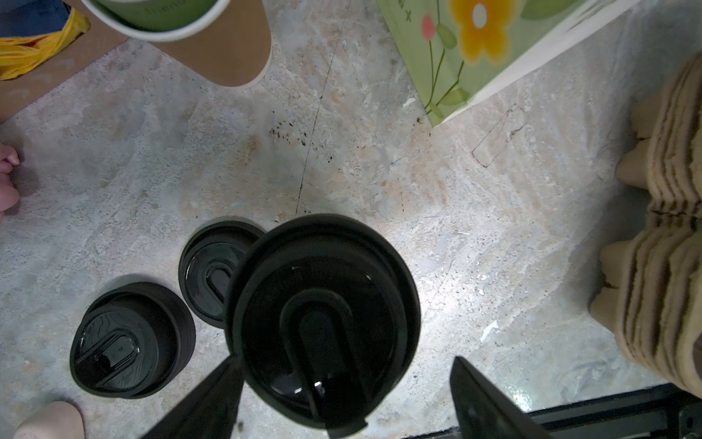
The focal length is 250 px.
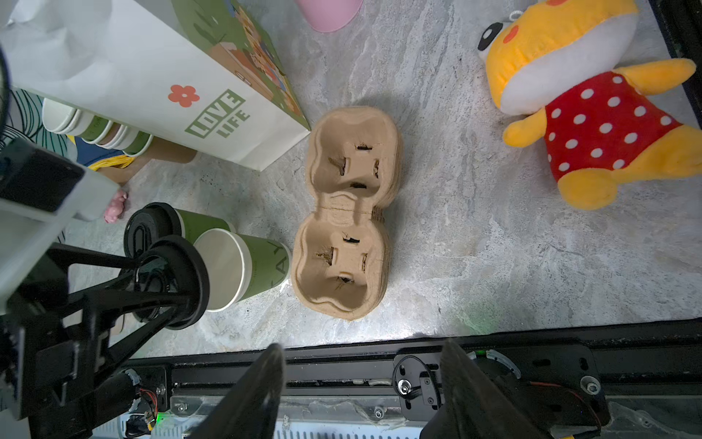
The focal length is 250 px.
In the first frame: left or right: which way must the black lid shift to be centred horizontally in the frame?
Right
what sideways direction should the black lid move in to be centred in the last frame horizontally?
Right
